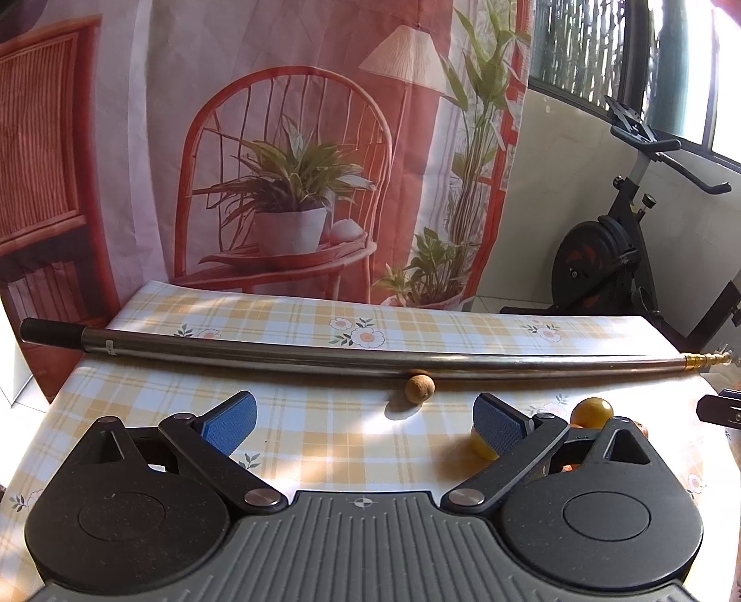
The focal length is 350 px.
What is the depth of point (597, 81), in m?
1.106
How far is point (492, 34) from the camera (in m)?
0.604
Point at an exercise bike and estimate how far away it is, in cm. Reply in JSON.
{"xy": [600, 274], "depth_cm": 105.5}
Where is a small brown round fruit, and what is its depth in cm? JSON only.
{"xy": [420, 387], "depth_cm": 30.5}
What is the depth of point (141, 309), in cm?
38.8
